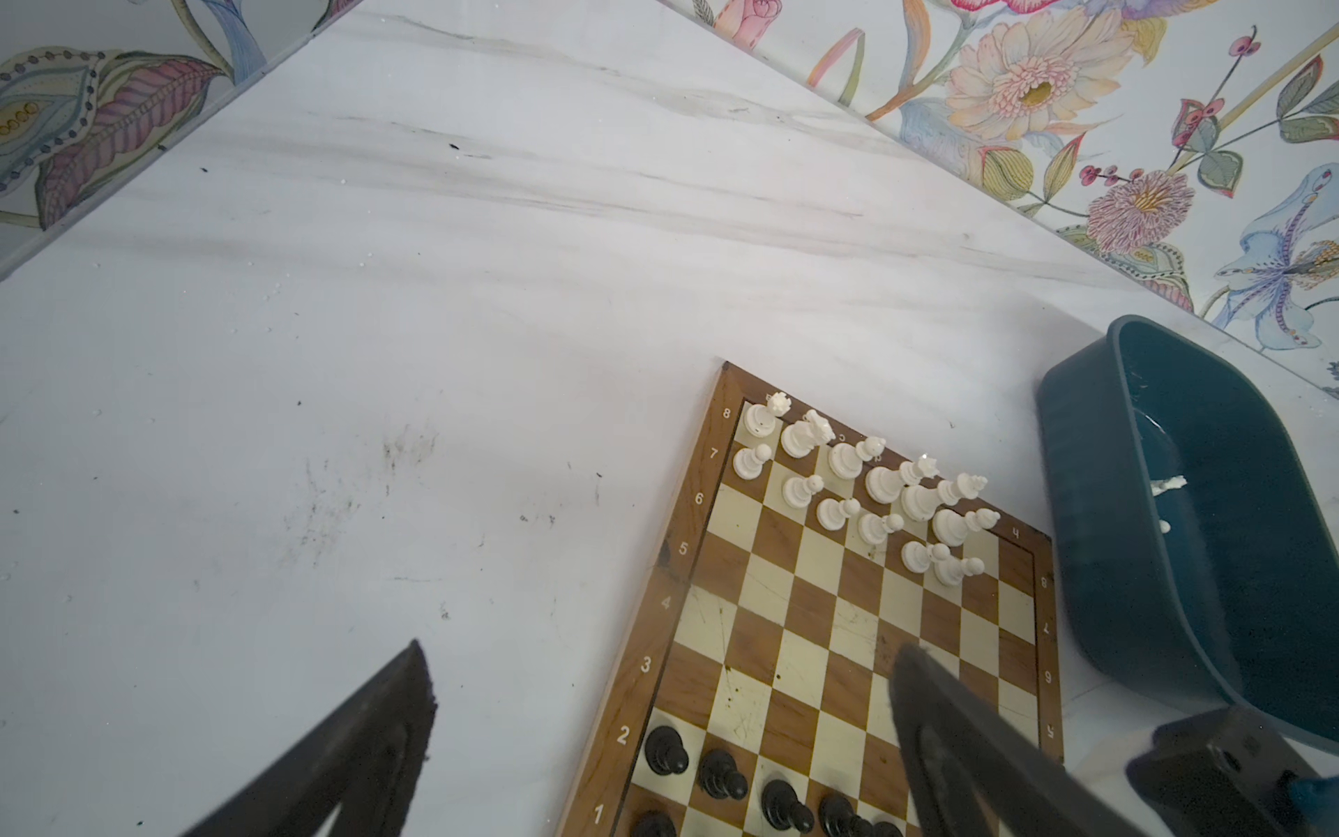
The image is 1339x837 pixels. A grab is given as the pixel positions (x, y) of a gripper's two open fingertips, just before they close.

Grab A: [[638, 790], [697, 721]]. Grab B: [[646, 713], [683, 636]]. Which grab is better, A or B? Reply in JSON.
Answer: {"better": "A", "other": "misses"}

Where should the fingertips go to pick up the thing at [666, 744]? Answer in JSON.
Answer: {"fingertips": [[646, 796], [686, 708]]}

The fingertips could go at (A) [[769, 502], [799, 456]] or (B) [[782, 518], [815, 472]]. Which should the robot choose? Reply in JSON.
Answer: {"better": "B", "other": "slips"}

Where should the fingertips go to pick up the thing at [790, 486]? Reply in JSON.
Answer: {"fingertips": [[778, 468], [815, 516]]}

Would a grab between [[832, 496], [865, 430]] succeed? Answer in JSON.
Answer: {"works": true}

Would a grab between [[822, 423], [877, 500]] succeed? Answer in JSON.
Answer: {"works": false, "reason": "blocked"}

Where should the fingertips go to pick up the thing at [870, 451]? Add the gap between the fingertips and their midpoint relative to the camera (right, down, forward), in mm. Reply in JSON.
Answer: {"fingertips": [[838, 482], [857, 439]], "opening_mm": 32, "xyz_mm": [105, 29, 268]}

